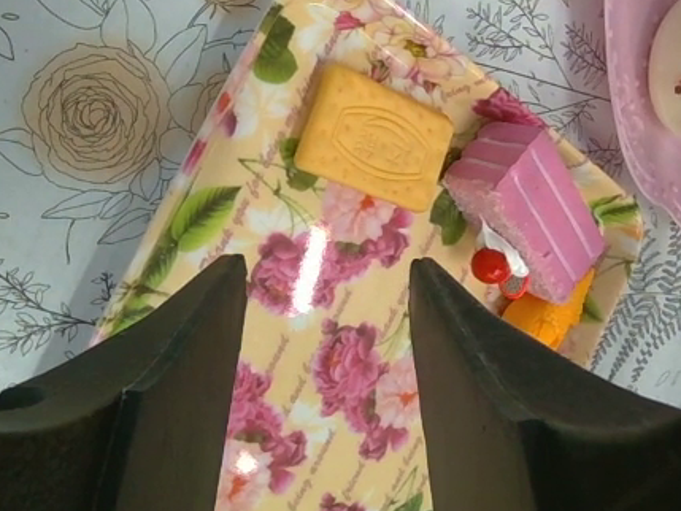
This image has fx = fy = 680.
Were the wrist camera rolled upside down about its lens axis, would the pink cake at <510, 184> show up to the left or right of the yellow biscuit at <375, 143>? left
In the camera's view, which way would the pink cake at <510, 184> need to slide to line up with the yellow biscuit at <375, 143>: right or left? left
